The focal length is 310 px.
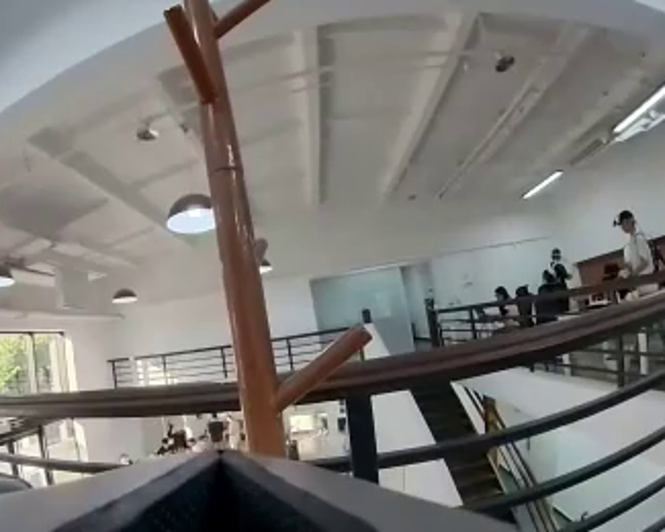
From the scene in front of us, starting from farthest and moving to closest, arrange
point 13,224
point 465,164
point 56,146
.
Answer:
point 465,164
point 13,224
point 56,146

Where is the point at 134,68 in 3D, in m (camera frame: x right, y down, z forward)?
(-0.715, -0.823, 0.963)

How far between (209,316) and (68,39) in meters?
5.833

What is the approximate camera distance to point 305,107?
3846 mm

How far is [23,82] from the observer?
0.799 m

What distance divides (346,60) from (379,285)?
437.1 centimetres

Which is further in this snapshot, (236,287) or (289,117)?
(289,117)

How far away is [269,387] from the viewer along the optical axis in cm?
23.1

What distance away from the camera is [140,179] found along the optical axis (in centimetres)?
377.2

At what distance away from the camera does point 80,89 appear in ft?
3.000

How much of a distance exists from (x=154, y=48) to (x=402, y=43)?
3.182m

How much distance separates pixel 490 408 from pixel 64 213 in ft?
23.039

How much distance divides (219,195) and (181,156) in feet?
13.768

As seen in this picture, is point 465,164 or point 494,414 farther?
point 465,164

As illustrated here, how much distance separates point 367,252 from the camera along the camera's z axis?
255.40 inches

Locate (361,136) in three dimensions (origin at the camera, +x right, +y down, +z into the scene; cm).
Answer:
(50.0, -197.7, 481.1)

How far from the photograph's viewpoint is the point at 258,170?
4938 millimetres

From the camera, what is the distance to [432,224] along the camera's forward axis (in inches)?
262.32

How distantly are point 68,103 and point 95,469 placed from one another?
4.760 feet

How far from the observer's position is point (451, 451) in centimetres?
66.3

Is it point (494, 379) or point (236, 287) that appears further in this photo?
point (494, 379)

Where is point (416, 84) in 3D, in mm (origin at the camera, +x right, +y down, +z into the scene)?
(1182, -2307, 3942)

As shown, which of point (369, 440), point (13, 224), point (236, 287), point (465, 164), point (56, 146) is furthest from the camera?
point (465, 164)
